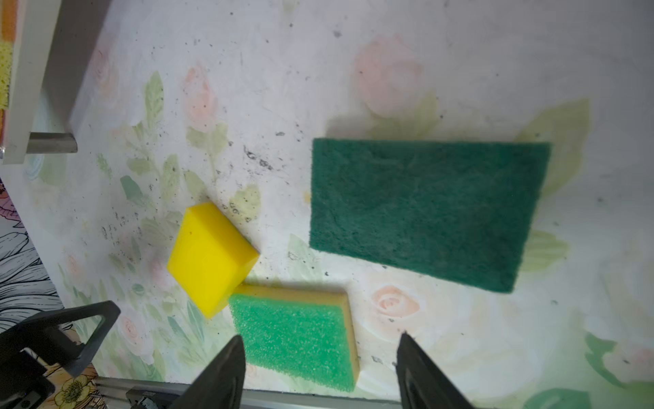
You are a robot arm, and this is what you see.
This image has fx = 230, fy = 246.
Question: open gripper how much for the dark green sponge at (427, 208)?
(A) 0.7 centimeters
(B) 1.5 centimeters
(C) 7.0 centimeters
(D) 3.3 centimeters
Answer: C

Question: Verify: width of the green-topped sponge at (294, 326) > 10 centimeters?
(A) No
(B) Yes
Answer: A

Question: Do you think the green-topped sponge at (294, 326) or the dark green sponge at (427, 208) is closer to the camera?
(A) the green-topped sponge
(B) the dark green sponge
Answer: B

